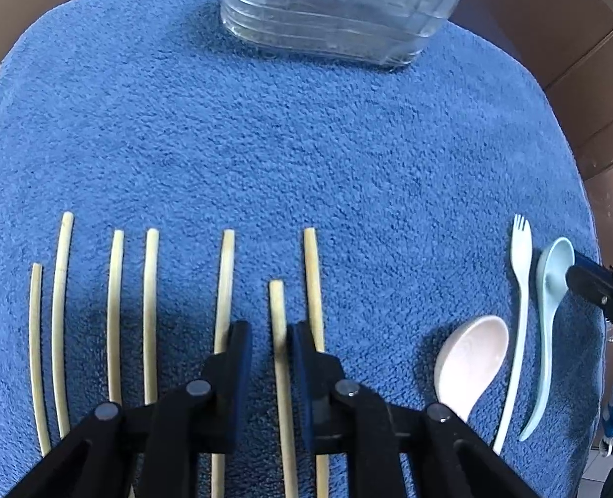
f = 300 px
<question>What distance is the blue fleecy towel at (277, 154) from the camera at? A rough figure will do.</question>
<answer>around 14 centimetres</answer>
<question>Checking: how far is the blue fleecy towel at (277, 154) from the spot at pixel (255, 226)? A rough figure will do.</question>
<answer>around 4 centimetres</answer>
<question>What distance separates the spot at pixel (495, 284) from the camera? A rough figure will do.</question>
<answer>around 16 centimetres</answer>
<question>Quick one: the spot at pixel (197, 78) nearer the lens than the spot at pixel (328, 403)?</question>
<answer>no</answer>
